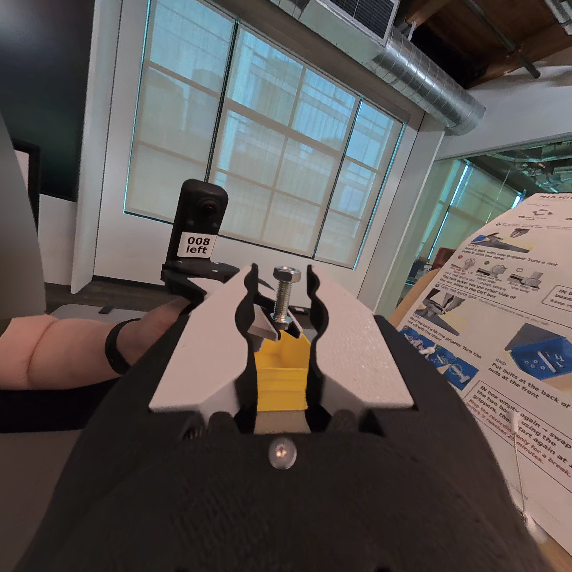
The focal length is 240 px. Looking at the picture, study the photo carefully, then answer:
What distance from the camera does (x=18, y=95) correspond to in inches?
37.35

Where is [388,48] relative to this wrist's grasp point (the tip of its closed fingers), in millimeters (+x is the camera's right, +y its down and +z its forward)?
(875, -2019, 1902)

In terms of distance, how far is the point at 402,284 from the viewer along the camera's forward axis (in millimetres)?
3464

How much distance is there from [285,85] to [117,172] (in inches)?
77.80

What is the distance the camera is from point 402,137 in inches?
124.97

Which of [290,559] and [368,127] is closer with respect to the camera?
[290,559]

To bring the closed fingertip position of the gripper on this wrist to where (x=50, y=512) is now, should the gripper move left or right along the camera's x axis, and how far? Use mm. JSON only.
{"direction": "left", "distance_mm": 44}

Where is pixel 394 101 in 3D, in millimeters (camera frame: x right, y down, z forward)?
(1344, -2288, 2979)

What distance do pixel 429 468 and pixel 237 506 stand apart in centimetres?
3.8

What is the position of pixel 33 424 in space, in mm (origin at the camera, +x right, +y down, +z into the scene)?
(-318, 174, 303)

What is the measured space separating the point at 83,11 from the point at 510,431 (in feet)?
5.76

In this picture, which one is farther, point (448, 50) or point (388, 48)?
point (448, 50)

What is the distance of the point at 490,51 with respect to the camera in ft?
8.43

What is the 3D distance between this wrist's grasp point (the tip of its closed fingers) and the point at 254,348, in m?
0.10

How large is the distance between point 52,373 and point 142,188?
2.69 meters

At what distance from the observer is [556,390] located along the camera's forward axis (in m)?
0.25

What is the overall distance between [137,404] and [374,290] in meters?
3.65

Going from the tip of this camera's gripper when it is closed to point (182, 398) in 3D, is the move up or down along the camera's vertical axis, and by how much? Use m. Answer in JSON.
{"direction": "down", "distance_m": 0.044}

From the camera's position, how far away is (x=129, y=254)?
253.8 centimetres

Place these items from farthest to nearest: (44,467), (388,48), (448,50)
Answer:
(448,50) > (388,48) > (44,467)

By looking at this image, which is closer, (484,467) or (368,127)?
(484,467)

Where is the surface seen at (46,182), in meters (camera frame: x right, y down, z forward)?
(-1.049, -0.453, 1.050)

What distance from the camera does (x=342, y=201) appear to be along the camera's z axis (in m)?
3.27

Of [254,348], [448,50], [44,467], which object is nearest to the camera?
[254,348]

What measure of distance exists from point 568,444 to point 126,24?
3388 mm

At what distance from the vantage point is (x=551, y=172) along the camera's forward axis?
3130mm

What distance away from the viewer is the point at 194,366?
7.3 centimetres
